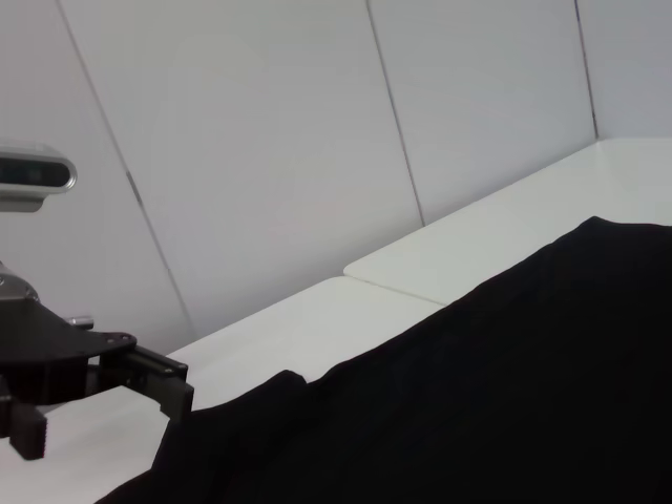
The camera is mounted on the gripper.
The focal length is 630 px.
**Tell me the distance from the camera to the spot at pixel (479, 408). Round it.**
Seen from the camera, the spot at pixel (479, 408) lies at a depth of 20 inches.

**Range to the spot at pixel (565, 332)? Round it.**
In camera coordinates, the spot at pixel (565, 332) has a depth of 22 inches.

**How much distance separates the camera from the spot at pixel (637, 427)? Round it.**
The spot at pixel (637, 427) appears at a camera distance of 17 inches.

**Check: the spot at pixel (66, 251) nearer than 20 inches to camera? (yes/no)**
no

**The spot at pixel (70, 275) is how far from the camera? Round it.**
The spot at pixel (70, 275) is at a depth of 31 inches.

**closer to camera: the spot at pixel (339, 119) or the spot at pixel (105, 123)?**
Between the spot at pixel (339, 119) and the spot at pixel (105, 123), the one closer to the camera is the spot at pixel (105, 123).

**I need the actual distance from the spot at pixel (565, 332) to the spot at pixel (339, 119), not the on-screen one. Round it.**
The actual distance between the spot at pixel (565, 332) and the spot at pixel (339, 119) is close to 19 inches.

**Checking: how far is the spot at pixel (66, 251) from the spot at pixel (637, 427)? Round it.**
Between the spot at pixel (66, 251) and the spot at pixel (637, 427), the distance is 26 inches.

